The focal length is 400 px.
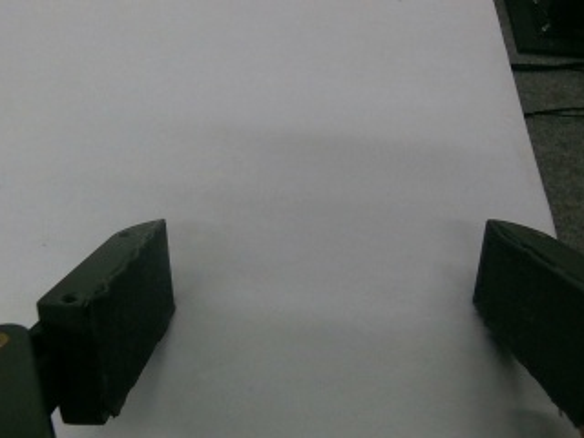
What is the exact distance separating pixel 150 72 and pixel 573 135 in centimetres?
120.6

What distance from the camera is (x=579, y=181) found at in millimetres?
967

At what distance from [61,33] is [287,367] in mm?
153

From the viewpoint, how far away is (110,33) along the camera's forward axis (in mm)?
156

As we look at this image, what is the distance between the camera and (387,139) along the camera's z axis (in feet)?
0.439

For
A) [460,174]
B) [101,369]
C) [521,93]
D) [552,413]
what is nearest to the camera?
[101,369]

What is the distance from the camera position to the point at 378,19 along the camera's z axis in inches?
6.42

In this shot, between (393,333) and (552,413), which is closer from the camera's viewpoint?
(552,413)

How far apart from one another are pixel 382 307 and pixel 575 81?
1.362 metres

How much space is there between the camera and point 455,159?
13.1cm

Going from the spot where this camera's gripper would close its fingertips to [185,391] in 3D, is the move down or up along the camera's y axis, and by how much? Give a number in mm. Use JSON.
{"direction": "down", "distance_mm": 35}

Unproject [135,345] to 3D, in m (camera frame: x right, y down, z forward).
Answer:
(-0.029, 0.023, 0.073)

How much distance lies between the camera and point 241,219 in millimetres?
118

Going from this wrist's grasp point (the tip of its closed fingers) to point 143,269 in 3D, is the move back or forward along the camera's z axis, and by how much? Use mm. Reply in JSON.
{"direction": "back", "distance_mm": 36}

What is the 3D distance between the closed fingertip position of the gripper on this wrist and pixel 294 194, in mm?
19

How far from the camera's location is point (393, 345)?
10.2 centimetres

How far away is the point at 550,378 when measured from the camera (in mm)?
72

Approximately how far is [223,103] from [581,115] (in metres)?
1.257

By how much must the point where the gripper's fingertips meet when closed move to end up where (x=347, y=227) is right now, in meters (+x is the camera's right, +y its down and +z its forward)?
(0.008, -0.004, 0.006)

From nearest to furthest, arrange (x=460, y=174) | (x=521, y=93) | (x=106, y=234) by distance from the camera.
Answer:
(x=106, y=234) < (x=460, y=174) < (x=521, y=93)

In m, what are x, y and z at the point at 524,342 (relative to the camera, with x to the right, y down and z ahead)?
(0.046, 0.024, 0.078)

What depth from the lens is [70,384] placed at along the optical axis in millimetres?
62

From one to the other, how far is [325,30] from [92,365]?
0.479 feet

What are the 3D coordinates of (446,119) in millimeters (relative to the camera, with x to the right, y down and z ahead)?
(54, -35, 139)

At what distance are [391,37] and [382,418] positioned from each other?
0.452 feet

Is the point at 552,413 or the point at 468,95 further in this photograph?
the point at 468,95
